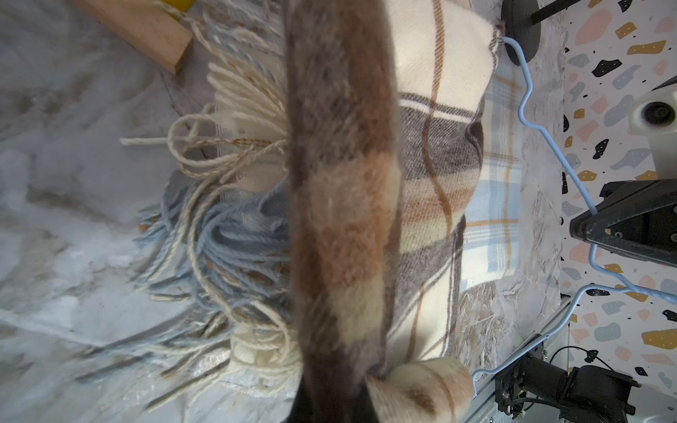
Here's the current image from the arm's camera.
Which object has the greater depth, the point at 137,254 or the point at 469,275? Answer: The point at 469,275 is more distant.
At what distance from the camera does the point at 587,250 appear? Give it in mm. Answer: The depth is 608 millimetres.
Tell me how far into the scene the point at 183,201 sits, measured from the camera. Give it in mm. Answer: It's roughly 164 millimetres from the lens.
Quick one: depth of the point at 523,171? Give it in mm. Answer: 450 millimetres from the camera.
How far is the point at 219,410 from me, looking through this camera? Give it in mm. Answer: Around 185 millimetres.
